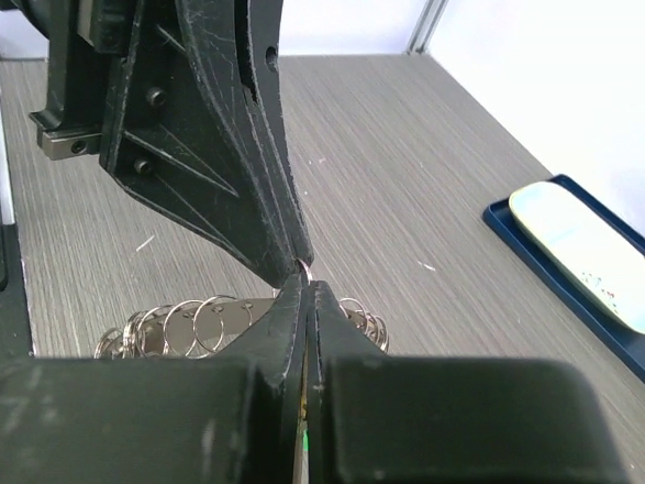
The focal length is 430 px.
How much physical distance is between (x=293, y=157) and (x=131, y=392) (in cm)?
51.0

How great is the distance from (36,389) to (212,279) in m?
0.37

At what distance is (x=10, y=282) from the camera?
1.121ft

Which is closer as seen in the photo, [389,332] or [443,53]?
[389,332]

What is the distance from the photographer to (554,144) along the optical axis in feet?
2.24

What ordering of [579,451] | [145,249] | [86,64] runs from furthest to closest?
[145,249], [86,64], [579,451]

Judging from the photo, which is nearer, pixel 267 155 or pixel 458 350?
pixel 267 155

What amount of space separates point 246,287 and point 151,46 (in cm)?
28.2

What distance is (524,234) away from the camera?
536mm

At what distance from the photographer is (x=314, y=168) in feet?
1.73

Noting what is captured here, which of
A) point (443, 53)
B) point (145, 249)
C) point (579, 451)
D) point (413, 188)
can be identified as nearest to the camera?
point (579, 451)

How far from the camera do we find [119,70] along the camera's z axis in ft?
0.46

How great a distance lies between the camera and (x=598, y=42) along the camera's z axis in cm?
60.1

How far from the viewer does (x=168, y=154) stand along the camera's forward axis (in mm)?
154

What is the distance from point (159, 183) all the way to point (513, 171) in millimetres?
590

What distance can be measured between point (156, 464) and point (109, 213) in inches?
16.81

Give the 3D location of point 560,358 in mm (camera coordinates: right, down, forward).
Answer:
(243, 118, 441)

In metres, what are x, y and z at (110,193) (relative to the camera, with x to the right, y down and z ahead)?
(-0.212, -0.049, 0.424)

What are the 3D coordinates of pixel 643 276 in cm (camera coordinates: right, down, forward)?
(39.0, 4.2, 52.5)

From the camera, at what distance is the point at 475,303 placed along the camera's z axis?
0.46 metres

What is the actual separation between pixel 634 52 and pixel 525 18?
0.581 ft

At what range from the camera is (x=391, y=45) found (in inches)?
33.49

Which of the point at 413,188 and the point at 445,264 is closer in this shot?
the point at 445,264
